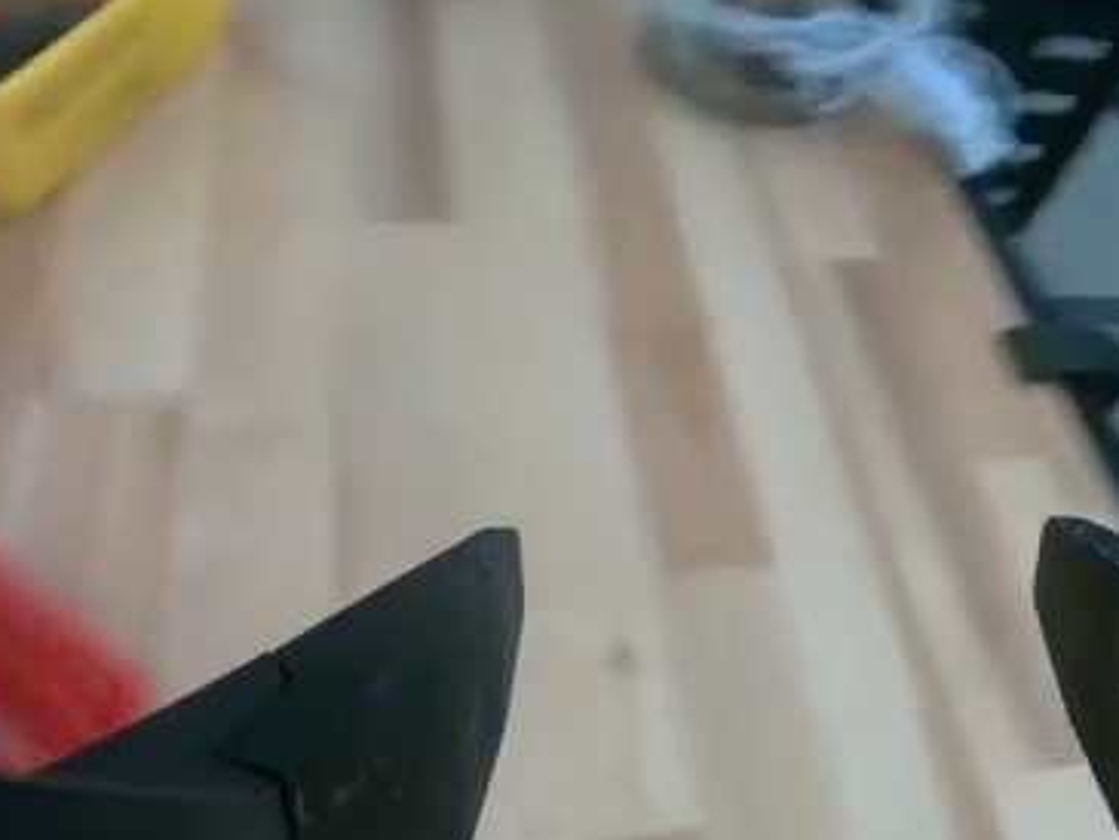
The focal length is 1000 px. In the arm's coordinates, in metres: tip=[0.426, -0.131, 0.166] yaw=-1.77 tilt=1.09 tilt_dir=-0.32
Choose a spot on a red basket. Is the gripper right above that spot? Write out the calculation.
Red basket: pixel (26, 688)
Spot straight below the gripper: below the image
Offset right in the image ≈ -0.133 m
Offset up in the image ≈ 0.038 m
Image right, in the arm's axes = (cos(yaw), sin(yaw)) = (cos(-1.77), sin(-1.77)) = (-0.198, -0.980)
Image up, in the arm's axes = (-sin(yaw), cos(yaw)) = (0.980, -0.198)
Move = offset right * image right + offset up * image up = -0.133 * (-0.198, -0.980) + 0.038 * (0.980, -0.198) = (0.064, 0.123) m
Target = tip + move = (0.426, -0.131) + (0.064, 0.123) = (0.490, -0.008) m
Length of the move = sqrt(0.064^2 + 0.123^2) = 0.139 m
Lined up (within 0.02 m)? 0.139 >= 0.02, so no
